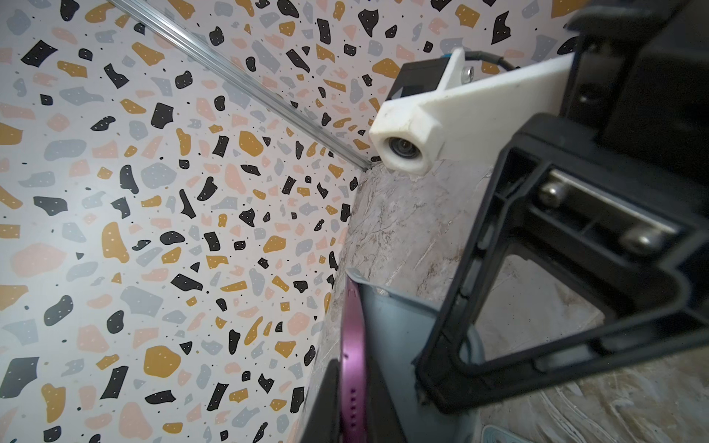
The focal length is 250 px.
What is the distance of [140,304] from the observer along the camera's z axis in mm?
498

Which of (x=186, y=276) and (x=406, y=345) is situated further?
(x=186, y=276)

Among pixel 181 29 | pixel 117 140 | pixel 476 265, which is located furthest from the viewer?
pixel 181 29

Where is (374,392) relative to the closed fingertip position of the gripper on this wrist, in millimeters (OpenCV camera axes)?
(8, -7, -20)

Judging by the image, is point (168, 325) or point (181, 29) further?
point (181, 29)

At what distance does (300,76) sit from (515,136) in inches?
25.56

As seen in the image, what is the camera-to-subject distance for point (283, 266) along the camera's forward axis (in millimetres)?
664

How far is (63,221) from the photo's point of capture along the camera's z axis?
1.491ft

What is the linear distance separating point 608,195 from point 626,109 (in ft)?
0.062

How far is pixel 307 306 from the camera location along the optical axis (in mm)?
687

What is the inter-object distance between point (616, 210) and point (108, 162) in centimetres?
71.1

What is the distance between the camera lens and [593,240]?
68 mm

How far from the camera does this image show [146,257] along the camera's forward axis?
513mm

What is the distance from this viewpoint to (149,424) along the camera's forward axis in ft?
1.589

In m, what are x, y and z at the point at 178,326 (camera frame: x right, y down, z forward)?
(-0.363, 0.184, 0.528)

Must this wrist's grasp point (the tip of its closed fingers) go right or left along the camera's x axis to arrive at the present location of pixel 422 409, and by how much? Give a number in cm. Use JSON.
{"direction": "right", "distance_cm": 2.5}

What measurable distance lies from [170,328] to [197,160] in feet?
1.145

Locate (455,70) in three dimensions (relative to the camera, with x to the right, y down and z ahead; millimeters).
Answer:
(50, -72, 117)

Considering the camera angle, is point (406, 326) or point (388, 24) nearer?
point (406, 326)

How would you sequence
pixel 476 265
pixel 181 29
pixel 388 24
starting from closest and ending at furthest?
1. pixel 476 265
2. pixel 388 24
3. pixel 181 29

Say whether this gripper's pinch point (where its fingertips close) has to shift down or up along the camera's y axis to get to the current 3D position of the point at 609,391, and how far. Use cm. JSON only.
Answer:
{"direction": "down", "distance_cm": 8.7}

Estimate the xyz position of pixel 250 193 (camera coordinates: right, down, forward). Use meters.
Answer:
(-0.255, -0.094, 0.638)

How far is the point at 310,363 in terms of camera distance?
0.673 meters

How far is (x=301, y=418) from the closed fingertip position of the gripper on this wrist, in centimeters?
65.8

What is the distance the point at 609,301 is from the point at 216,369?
66.5 centimetres

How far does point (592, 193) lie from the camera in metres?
0.065

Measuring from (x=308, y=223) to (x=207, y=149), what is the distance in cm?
30.0
